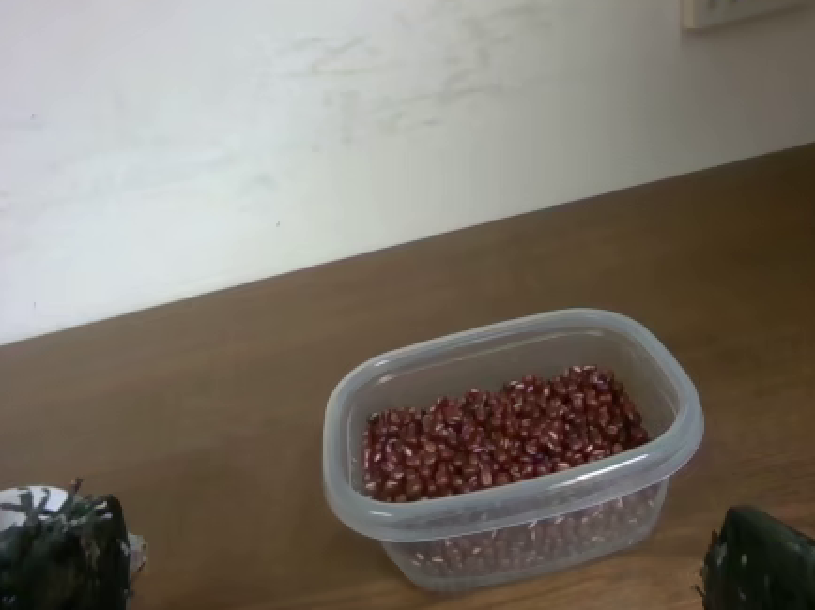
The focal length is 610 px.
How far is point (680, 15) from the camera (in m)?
0.567
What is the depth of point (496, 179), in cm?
61.5
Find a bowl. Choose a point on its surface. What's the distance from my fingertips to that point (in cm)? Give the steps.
Where the fingertips would meet: pixel (425, 531), depth: about 9.5 cm
Bowl: pixel (509, 533), depth: about 24.7 cm
Ahead = object depth - fingertip depth = 24.7 - 9.5 = 15.2 cm
Right of the fingertips: about 3.4 cm
Down from the fingertips: about 5.7 cm
Distance = sqrt(ahead^2 + right^2 + down^2) = sqrt(15.2^2 + 3.4^2 + 5.7^2) = 16.6 cm
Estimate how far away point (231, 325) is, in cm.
55.5
